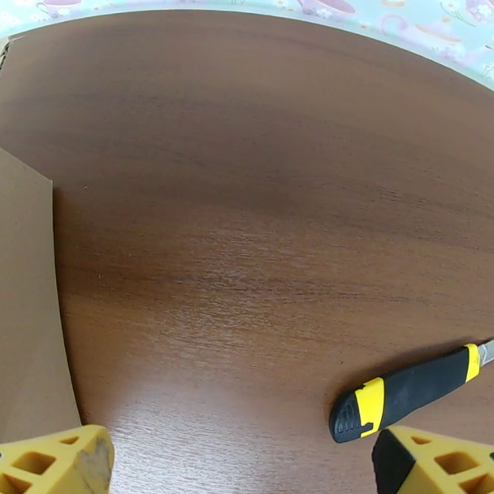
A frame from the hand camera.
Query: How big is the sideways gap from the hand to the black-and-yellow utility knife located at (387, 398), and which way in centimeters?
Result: Roughly 9.5 cm to the right for the black-and-yellow utility knife.
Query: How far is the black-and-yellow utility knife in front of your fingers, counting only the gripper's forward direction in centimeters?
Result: 9.3 cm more.
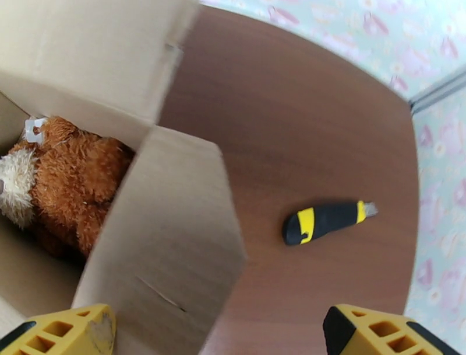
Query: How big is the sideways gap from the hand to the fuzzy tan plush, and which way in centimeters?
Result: Roughly 13.7 cm to the left for the fuzzy tan plush.
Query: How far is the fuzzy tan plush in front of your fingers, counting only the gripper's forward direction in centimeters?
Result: 9.6 cm more.
